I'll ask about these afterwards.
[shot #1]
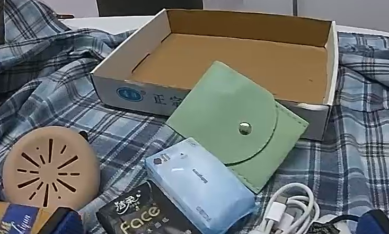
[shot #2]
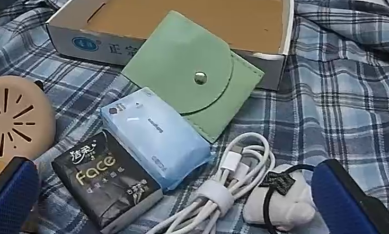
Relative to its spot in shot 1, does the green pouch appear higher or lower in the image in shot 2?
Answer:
higher
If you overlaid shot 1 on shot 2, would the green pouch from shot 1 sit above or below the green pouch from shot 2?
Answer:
below
